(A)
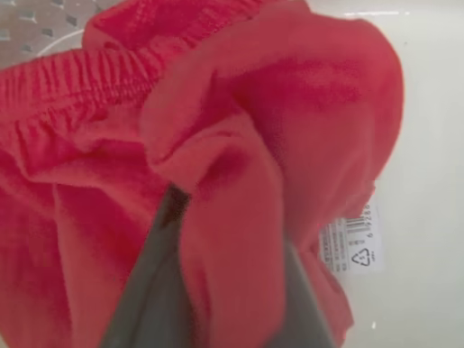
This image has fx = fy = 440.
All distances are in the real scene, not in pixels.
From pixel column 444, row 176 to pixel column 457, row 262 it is 4.4 centimetres.
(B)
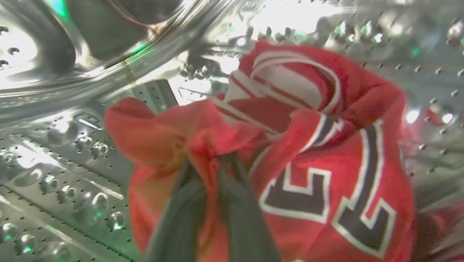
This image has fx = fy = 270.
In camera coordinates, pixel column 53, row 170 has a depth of 24.0 centimetres.
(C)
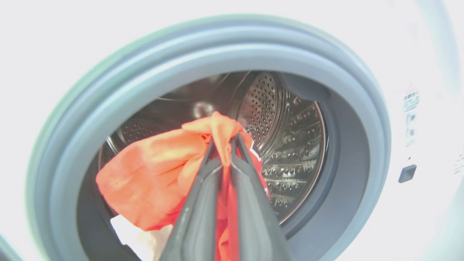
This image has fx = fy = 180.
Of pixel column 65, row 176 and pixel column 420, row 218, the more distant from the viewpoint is pixel column 420, row 218.
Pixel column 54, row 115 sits 11.3 centimetres from the camera.
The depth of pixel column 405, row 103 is 17.4 centimetres.
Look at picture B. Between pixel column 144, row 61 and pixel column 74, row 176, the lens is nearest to pixel column 74, row 176.
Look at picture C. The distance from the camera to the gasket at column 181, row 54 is 11.5 centimetres.
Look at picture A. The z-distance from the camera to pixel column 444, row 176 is 21.9 centimetres.
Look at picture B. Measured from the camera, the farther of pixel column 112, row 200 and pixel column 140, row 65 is pixel column 140, row 65.
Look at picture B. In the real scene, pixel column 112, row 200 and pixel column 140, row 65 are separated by 14.7 centimetres, point to point.
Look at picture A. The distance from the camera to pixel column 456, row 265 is 22.6 centimetres.
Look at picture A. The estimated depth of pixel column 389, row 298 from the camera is 22.6 centimetres.
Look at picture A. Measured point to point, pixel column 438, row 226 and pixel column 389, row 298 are 4.3 centimetres apart.
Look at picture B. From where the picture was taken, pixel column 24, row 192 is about 22.3 centimetres away.
